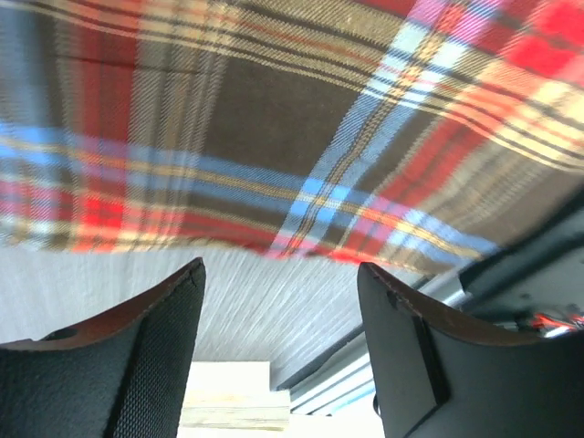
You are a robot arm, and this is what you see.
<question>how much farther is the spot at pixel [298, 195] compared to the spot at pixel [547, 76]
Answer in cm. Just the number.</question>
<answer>3.9</answer>
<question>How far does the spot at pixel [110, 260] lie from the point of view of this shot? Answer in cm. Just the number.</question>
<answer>18.6</answer>
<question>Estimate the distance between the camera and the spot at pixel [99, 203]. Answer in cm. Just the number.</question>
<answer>14.9</answer>
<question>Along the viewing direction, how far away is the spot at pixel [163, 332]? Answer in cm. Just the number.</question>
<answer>9.6</answer>
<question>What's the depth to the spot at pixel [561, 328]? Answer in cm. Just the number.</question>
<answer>24.2</answer>
